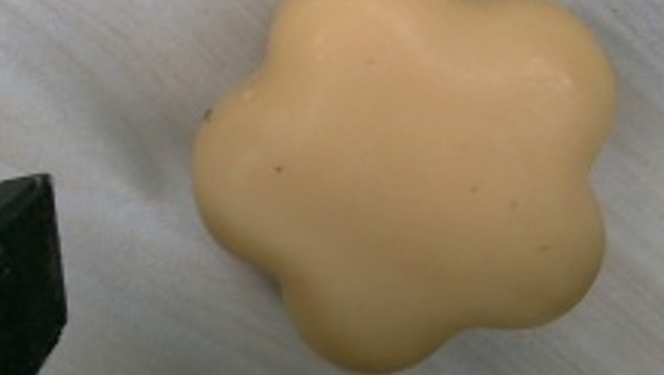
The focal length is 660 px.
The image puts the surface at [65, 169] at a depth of 129 mm.
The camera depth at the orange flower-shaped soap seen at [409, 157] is 94 mm.
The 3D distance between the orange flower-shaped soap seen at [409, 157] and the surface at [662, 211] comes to 70 mm.
